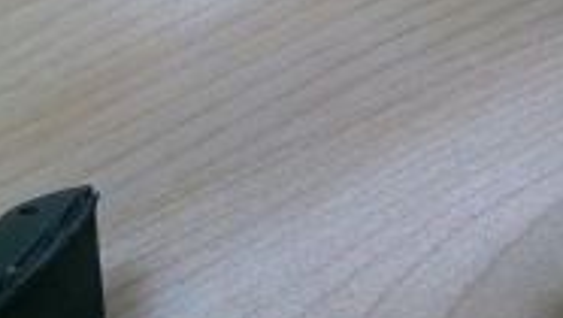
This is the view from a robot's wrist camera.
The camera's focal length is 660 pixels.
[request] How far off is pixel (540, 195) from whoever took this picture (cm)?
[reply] 11.3 cm.
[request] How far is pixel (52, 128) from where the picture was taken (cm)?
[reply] 12.1 cm.
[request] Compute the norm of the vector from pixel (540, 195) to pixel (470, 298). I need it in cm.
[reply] 2.4 cm.
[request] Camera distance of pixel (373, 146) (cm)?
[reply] 11.8 cm.
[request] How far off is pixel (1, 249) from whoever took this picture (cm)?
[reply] 7.1 cm.
